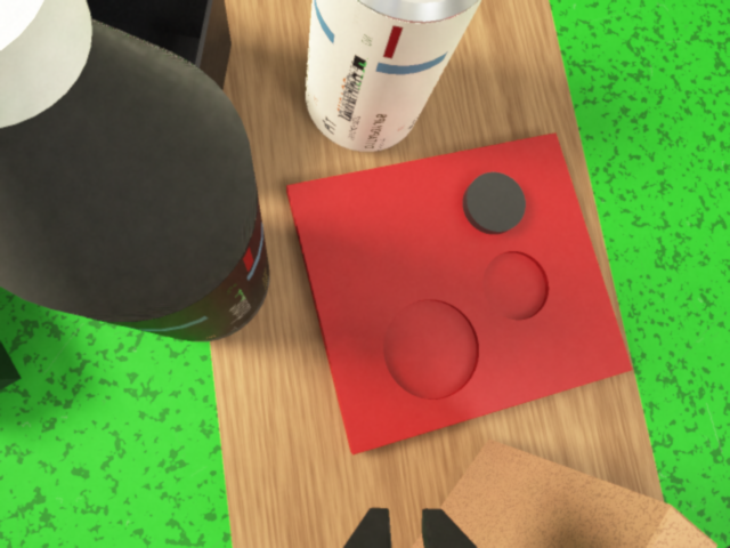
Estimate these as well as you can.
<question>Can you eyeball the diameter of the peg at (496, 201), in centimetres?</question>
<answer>Approximately 3 centimeters</answer>
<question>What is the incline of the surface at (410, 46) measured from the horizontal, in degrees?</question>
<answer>Approximately 90 deg</answer>
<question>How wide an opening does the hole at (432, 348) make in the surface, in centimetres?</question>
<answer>Approximately 5 centimeters</answer>
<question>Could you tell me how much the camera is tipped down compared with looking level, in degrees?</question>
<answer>Approximately 77 deg</answer>
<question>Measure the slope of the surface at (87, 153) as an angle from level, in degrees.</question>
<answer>Approximately 63 deg</answer>
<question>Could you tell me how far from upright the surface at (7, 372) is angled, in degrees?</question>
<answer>Approximately 0 deg</answer>
